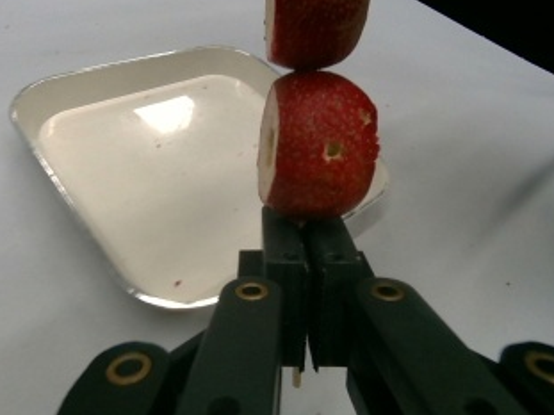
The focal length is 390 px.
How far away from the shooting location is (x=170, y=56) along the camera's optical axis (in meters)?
0.232

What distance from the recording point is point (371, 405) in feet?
0.221

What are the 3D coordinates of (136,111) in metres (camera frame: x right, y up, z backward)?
(-0.080, 0.054, -0.215)

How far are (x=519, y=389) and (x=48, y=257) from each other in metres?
0.156

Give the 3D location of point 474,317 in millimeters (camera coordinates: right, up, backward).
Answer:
(91, -51, -182)

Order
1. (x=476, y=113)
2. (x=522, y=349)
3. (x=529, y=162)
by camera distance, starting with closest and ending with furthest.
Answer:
(x=522, y=349) → (x=529, y=162) → (x=476, y=113)

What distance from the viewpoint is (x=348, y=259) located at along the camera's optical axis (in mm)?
79

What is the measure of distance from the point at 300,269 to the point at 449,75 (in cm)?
34.3

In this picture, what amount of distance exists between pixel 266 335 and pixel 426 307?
2.8 cm

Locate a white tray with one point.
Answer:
[70, 196]

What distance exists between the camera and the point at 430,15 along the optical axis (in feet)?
1.503

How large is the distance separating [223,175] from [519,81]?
34.2 centimetres

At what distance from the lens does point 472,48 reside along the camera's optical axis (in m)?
0.416

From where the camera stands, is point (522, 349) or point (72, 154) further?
point (72, 154)

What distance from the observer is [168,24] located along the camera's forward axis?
295 millimetres

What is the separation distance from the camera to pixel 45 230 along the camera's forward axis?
0.156 meters

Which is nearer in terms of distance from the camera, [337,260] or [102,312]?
[337,260]

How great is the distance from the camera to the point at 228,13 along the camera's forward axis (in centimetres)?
33.3
